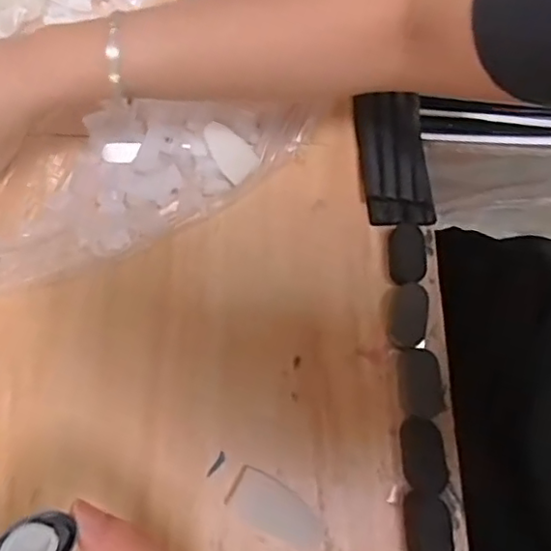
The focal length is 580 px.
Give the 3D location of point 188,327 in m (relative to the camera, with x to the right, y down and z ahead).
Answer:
(-0.055, 0.029, 0.362)

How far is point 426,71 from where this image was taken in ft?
1.024

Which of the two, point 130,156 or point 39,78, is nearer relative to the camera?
point 39,78

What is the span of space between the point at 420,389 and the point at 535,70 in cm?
19.1

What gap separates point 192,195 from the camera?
1.221 feet

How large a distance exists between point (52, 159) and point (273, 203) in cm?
15.3

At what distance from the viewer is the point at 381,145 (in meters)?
0.381

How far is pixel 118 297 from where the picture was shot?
1.169 feet

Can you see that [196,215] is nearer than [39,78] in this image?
No

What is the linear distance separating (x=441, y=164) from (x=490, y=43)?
0.530 meters

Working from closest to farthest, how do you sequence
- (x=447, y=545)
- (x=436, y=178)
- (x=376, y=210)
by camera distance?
(x=447, y=545) → (x=376, y=210) → (x=436, y=178)

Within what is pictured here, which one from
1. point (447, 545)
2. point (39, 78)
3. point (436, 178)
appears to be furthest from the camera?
point (436, 178)

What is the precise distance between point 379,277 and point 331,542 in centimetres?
15.0

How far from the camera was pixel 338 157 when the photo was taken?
0.398 meters

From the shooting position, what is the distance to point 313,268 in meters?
0.379

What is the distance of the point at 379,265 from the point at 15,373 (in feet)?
0.777

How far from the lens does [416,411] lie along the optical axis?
0.372 m

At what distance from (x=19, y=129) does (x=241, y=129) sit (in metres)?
0.155

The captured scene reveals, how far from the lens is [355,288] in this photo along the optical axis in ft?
1.250

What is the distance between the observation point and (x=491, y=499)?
422 millimetres

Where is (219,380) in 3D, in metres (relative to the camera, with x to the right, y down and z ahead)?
(-0.036, 0.060, 0.361)

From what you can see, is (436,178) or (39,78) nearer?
(39,78)

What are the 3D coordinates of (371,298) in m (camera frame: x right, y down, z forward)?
(0.057, 0.011, 0.381)
